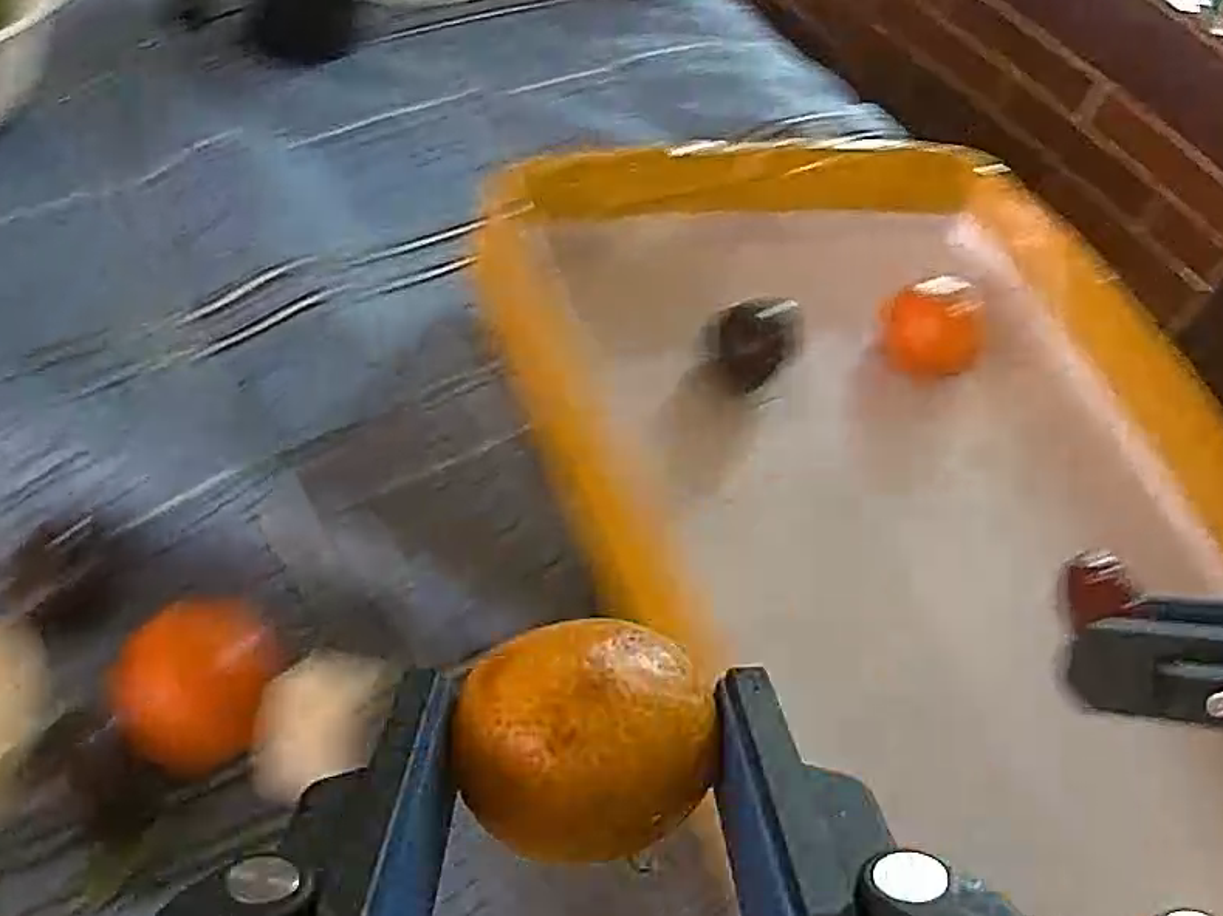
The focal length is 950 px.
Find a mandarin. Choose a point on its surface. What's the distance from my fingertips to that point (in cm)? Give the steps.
Where the fingertips would meet: at (583, 695), depth ≈ 13.1 cm
Mandarin: at (590, 740), depth ≈ 10.4 cm
Ahead = object depth - fingertip depth = 10.4 - 13.1 = -2.7 cm
Right of the fingertips ≈ 0.1 cm
Down from the fingertips ≈ -0.2 cm
Total distance = √(ahead² + right² + down²) = √((-2.7)² + 0.1² + (-0.2)²) = 2.7 cm
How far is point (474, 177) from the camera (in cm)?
35.3
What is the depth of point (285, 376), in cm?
27.4
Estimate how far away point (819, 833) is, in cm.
8.5
